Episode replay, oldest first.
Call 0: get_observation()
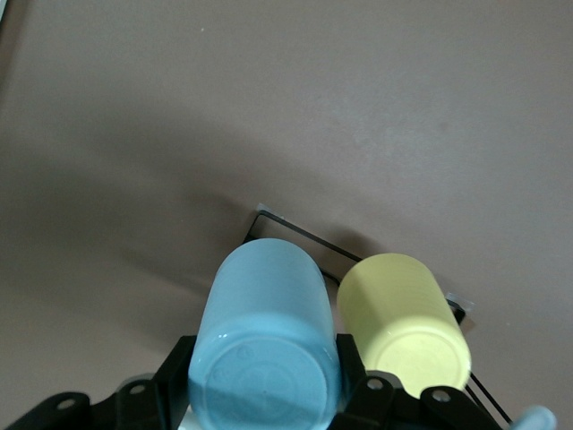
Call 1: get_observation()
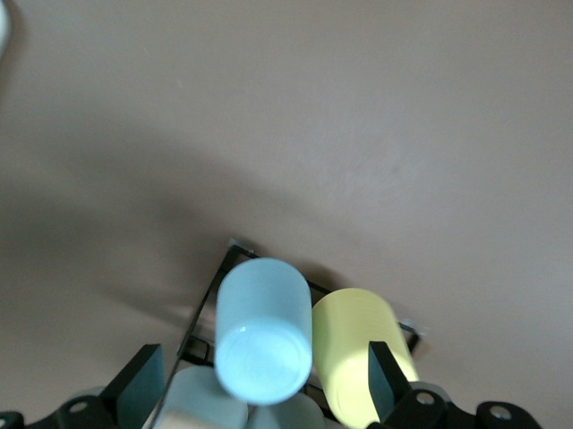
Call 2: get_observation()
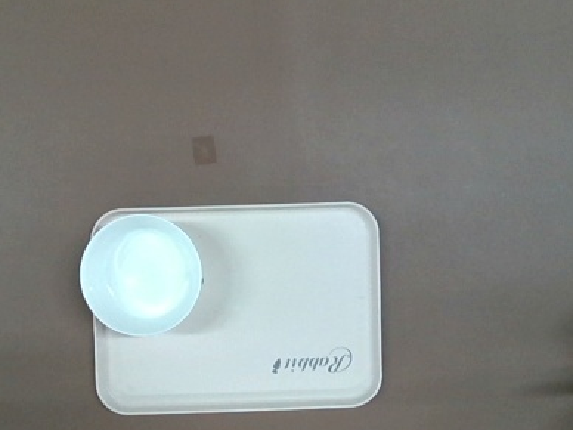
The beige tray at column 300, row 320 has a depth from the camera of 24.2 inches.
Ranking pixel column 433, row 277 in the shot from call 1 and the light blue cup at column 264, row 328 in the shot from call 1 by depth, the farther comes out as pixel column 433, row 277 in the shot from call 1.
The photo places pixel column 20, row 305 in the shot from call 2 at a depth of 22.7 inches.
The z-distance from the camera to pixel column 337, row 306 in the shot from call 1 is 10.8 inches.
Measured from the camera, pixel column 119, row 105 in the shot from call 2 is 23.7 inches away.
